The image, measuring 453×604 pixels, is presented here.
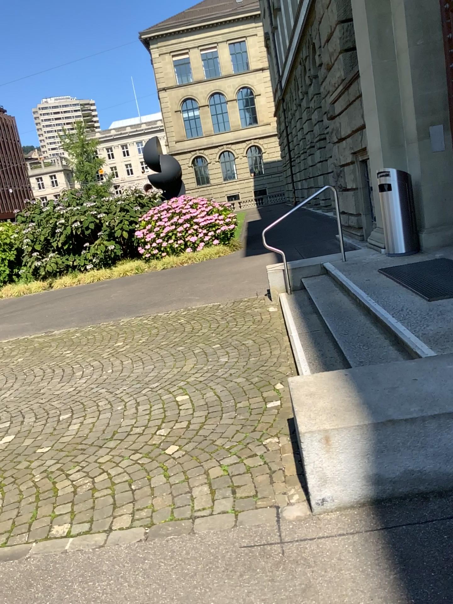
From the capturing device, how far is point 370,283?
4.79 metres

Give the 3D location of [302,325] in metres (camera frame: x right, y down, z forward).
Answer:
(0.74, 0.29, 4.83)

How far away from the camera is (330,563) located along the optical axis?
1.95 m

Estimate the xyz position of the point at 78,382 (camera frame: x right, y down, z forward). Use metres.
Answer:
(-1.39, 0.82, 4.72)

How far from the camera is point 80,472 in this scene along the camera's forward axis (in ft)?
9.90

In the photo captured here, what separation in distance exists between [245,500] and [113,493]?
0.77 meters

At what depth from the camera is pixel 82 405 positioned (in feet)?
13.5

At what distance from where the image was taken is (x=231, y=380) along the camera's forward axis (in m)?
4.12

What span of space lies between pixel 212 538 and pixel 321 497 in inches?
20.5

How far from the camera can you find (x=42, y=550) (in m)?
2.39

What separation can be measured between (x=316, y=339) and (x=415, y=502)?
7.03 feet

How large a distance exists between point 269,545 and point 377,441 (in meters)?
0.65

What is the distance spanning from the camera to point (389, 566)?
1.88 m

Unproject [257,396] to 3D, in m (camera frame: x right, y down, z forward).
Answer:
(0.23, 0.74, 3.68)

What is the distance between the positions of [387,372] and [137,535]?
4.83ft

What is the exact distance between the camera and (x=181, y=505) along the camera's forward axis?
8.28 ft

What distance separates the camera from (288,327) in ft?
16.3

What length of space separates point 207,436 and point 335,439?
118 cm
